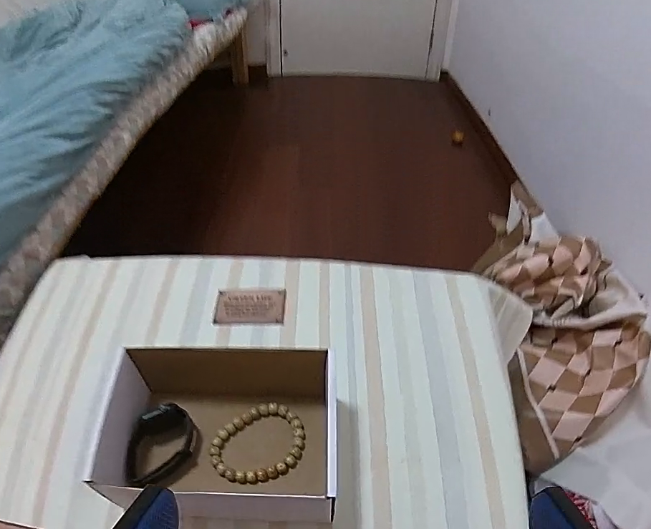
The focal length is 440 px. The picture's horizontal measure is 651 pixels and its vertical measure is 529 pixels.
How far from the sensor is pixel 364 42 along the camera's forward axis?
7.180 feet

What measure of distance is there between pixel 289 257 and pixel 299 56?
1.560 metres

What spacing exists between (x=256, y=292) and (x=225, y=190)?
1038mm

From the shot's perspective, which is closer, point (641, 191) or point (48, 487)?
point (48, 487)

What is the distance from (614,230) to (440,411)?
77.4 centimetres

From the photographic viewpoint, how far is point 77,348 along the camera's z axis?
423mm

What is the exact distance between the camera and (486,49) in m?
1.651

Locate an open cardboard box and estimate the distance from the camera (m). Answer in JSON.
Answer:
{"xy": [332, 424], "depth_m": 0.288}

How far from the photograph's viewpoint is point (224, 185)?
145.9 cm

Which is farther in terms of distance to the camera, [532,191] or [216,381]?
[532,191]

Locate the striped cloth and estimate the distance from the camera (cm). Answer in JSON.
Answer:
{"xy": [413, 381], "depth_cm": 39.6}

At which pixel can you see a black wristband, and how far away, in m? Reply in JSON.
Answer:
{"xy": [160, 443], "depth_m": 0.345}

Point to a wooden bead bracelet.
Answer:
(257,443)

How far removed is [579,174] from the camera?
1.016 metres

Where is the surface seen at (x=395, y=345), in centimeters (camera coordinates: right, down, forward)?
(6.9, 7.9, 42.6)

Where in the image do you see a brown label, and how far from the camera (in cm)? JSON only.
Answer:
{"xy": [251, 307], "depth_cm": 46.2}

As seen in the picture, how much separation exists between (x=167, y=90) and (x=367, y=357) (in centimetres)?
101.1

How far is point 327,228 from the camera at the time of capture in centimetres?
128.7

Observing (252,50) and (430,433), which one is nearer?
(430,433)

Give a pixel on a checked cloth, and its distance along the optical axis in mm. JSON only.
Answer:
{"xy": [571, 338], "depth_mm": 735}

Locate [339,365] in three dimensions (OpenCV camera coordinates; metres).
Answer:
(0.013, 0.095, 0.409)

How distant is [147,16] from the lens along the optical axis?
121.2 cm

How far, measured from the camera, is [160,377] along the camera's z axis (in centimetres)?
36.2
